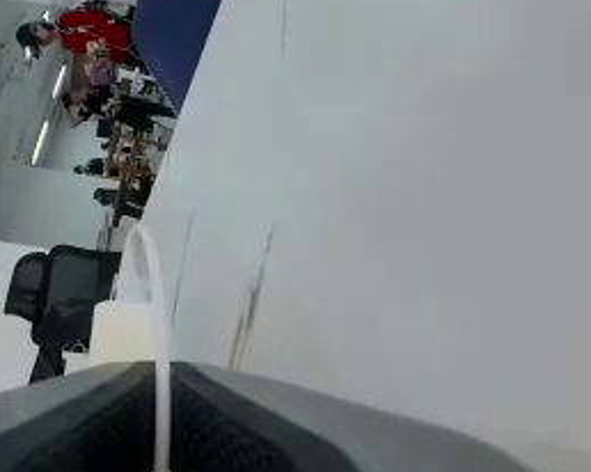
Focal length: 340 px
Input: Order pixel (418, 26) and pixel (296, 19) by distance to the camera: which is closest?
Output: pixel (418, 26)
Input: Give me the range from the camera to pixel (431, 273). (Unit: mm)
Output: 83 mm
Input: Straight-line distance, pixel (42, 161) to pixel (431, 273), in mm?
Output: 5005 mm
Input: Which has the lower depth value, pixel (42, 161) or pixel (310, 205)?
Output: pixel (310, 205)
Input: How much distance separates the camera from pixel (333, 177), in mm?
Output: 117 mm
